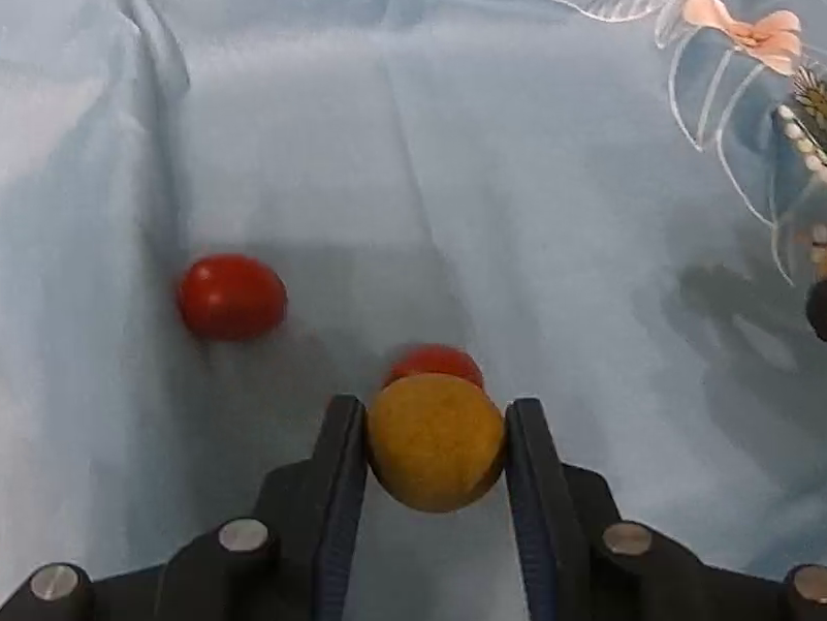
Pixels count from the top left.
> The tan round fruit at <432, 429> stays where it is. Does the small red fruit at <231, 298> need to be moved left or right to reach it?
right
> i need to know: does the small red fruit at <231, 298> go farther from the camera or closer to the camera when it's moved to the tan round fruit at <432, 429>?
closer
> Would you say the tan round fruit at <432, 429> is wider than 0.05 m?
nope
